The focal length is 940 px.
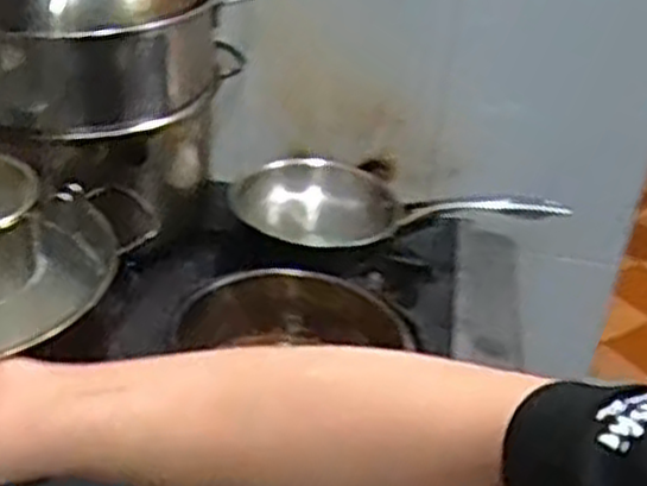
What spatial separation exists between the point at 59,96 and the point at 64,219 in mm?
124

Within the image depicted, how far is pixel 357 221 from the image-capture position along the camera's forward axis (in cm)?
113.2

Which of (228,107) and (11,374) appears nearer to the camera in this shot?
(11,374)

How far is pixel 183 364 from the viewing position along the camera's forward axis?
417 mm

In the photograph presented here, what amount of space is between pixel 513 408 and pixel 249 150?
34.84 inches

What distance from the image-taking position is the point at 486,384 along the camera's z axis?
0.413m

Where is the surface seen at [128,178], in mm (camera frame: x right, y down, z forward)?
(-189, -62, 906)

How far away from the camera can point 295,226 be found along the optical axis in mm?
1129

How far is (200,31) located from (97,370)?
63.2 centimetres

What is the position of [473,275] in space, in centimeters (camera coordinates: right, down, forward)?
(17.4, 3.7, 111.6)

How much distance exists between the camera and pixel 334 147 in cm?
122.1

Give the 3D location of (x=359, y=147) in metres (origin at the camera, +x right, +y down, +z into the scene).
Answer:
(0.046, -0.123, 1.218)

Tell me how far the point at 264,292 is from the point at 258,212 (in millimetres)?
283

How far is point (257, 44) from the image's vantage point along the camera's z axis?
3.693 ft

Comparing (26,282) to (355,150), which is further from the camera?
(355,150)

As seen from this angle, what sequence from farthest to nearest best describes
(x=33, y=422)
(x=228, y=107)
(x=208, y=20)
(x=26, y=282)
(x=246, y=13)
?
(x=228, y=107) > (x=246, y=13) > (x=208, y=20) > (x=26, y=282) > (x=33, y=422)

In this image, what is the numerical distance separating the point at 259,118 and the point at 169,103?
20.5 cm

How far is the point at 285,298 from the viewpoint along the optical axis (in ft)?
2.817

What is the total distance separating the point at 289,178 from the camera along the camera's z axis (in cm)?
112.7

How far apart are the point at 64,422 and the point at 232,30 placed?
792mm

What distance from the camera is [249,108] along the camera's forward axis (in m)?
1.200

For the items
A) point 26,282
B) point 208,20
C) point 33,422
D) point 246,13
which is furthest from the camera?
point 246,13

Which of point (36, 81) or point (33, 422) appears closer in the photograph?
point (33, 422)
